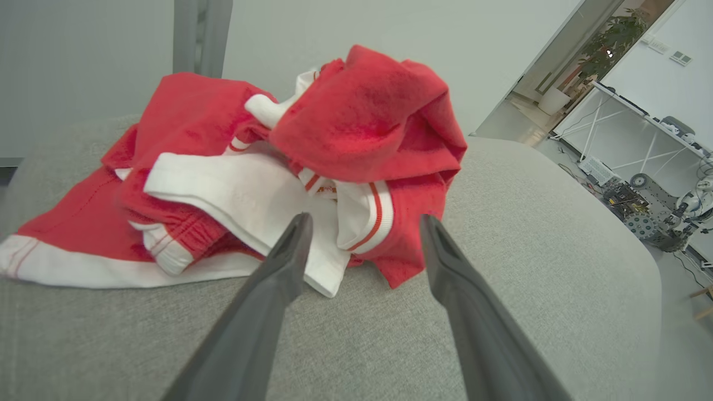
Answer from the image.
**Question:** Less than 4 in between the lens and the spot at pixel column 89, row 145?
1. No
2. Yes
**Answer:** 1

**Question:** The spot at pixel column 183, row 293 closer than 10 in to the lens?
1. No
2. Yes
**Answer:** 2

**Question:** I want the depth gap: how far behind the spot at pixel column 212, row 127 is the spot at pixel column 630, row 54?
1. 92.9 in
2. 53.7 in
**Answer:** 1

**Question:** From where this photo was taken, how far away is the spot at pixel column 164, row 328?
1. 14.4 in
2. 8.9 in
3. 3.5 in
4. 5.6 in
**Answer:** 4

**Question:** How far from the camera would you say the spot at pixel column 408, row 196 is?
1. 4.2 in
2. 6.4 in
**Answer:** 2

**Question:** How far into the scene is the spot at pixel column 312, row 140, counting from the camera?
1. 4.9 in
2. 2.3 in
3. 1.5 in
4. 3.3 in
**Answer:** 1

